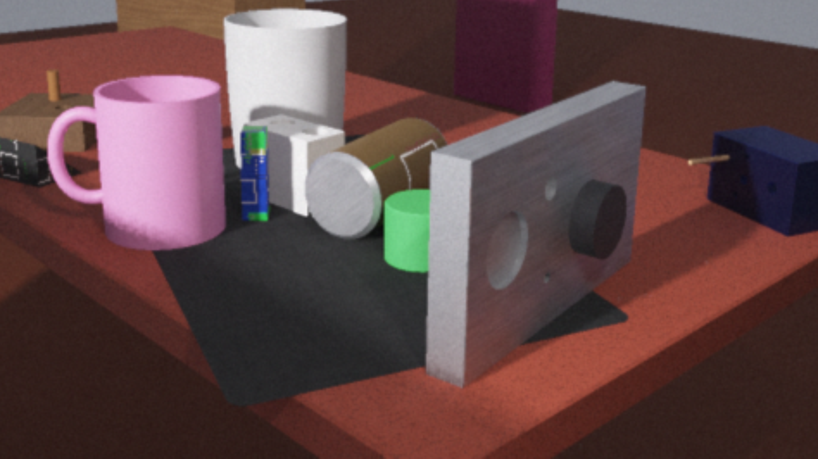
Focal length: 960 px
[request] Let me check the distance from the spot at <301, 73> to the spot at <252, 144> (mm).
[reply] 113
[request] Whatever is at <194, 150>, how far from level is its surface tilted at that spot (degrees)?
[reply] 90
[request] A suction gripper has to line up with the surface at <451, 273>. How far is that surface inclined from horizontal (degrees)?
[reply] 90
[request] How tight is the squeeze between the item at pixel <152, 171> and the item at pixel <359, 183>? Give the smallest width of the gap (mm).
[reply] 61
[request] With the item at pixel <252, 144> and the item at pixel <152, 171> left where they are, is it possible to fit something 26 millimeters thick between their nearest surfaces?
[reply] Nope
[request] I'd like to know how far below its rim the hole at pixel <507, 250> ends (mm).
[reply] 5
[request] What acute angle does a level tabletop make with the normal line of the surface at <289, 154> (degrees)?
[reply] 0
